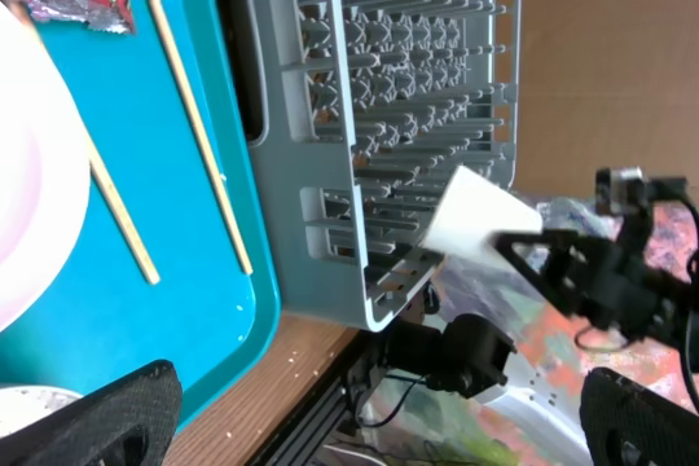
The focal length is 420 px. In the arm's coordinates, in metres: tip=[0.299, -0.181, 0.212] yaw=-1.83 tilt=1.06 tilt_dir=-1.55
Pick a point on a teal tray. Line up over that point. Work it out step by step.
Teal tray: pixel (105, 322)
Going straight down, the gripper lands at: (4, 255)
Offset right in the picture ≈ 0.047 m
Offset up in the picture ≈ -0.056 m
Picture right, in the arm's axes = (cos(yaw), sin(yaw)) = (cos(-1.83), sin(-1.83)) = (-0.256, -0.967)
Picture up, in the arm's axes = (-sin(yaw), cos(yaw)) = (0.967, -0.256)
Move = offset right × picture right + offset up × picture up = 0.047 × (-0.256, -0.967) + (-0.056) × (0.967, -0.256) = (-0.066, -0.031) m
Goal = tip + move = (0.299, -0.181) + (-0.066, -0.031) = (0.233, -0.212) m
Distance to move = √((-0.066)² + (-0.031)²) = 0.073 m
Already lined up (within 0.02 m)? 0.073 ≥ 0.02, so no
